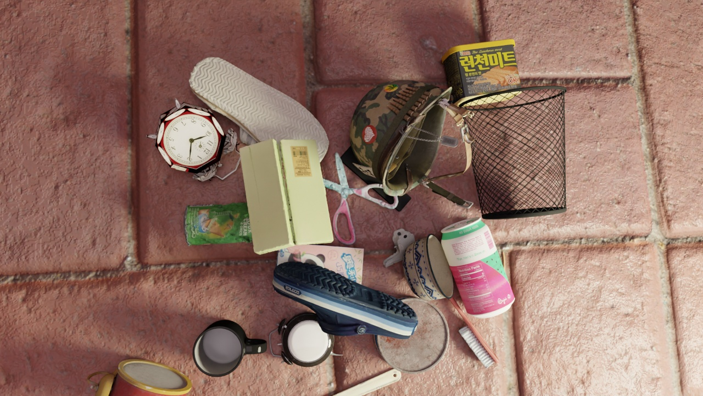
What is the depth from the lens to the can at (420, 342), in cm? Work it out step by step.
Edge pixels: (436, 306), (391, 367)
Physical size across the line of sight ≈ 13.4 cm
Size in pixels = √((436 − 391)² + (367 − 306)²) = 76 px
Focal length ≈ 500 px
Depth = focal length × physical size ÷ size in pixels = 500 × 13.4 ÷ 76 = 88.2 cm
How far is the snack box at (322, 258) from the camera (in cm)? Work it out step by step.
Edge pixels: (277, 257), (363, 265)
Physical size across the line of sight ≈ 15.4 cm
Size in pixels = √((363 − 277)² + (265 − 257)²) = 86 px
Depth = focal length × physical size ÷ size in pixels = 500 × 15.4 ÷ 86 = 89.5 cm
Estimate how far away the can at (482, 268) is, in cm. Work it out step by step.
Edge pixels: (460, 221), (494, 315)
Physical size across the line of sight ≈ 18.0 cm
Size in pixels = √((494 − 460)² + (315 − 221)²) = 100 px
Depth = focal length × physical size ÷ size in pixels = 500 × 18.0 ÷ 100 = 90.0 cm
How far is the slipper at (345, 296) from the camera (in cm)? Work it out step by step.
Edge pixels: (273, 273), (414, 333)
Physical size across the line of sight ≈ 25.0 cm
Size in pixels = √((414 − 273)² + (333 − 273)²) = 153 px
Depth = focal length × physical size ÷ size in pixels = 500 × 25.0 ÷ 153 = 81.7 cm
